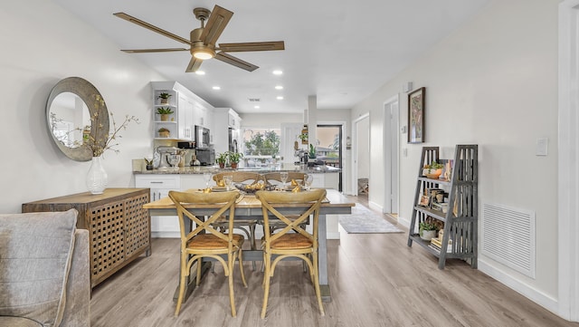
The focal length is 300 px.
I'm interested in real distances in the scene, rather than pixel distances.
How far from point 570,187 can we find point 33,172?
4.02 m

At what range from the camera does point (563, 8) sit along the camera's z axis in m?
2.05

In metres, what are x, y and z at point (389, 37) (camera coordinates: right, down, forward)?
(1.13, -1.42, 3.40)

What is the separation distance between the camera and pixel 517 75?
97.0 inches

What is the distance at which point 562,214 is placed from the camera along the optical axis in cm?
205

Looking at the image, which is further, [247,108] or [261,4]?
[247,108]

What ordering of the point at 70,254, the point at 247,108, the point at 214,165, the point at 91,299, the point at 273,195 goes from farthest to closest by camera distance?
the point at 247,108 → the point at 214,165 → the point at 91,299 → the point at 273,195 → the point at 70,254

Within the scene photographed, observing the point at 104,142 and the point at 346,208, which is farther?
the point at 104,142

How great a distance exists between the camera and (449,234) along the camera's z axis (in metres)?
2.95

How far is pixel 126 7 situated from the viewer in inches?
106

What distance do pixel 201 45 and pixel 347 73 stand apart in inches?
116

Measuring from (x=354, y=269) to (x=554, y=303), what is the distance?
1502 millimetres

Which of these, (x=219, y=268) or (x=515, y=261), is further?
(x=219, y=268)

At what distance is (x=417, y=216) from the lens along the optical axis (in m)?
4.19

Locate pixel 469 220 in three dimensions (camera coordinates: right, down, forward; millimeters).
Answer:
(1779, 562, 2957)

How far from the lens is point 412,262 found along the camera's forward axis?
3162 mm

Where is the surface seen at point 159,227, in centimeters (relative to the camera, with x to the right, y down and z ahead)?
(-179, 88, 413)

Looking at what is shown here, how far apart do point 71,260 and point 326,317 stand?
5.16 feet

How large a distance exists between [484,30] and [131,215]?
3883mm

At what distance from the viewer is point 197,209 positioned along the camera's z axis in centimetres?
223

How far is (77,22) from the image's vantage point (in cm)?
293

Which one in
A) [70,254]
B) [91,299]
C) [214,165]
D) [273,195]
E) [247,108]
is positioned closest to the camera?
[70,254]

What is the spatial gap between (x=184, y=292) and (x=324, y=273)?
3.53 feet
